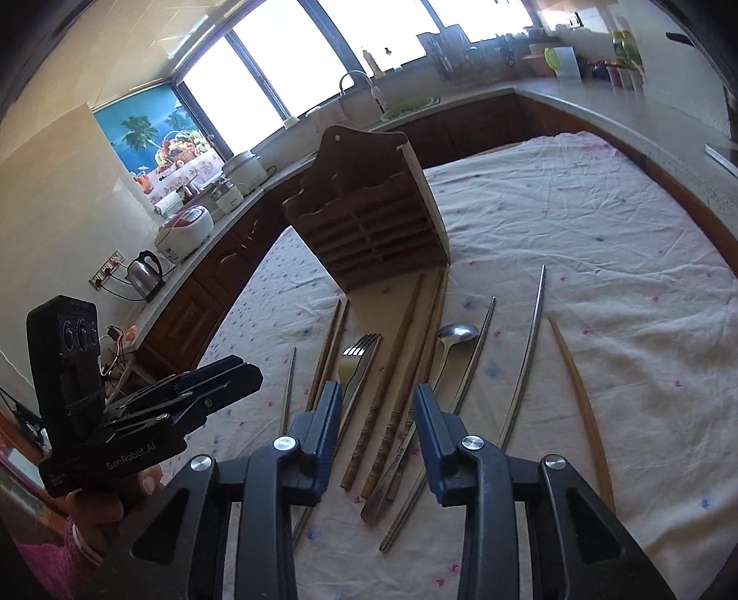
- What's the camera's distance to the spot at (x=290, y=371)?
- around 12.0 inches
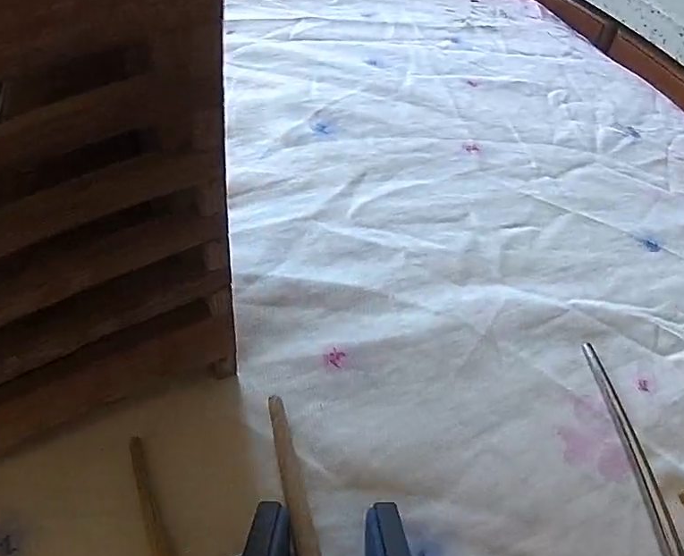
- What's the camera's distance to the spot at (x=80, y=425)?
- around 5.0 inches
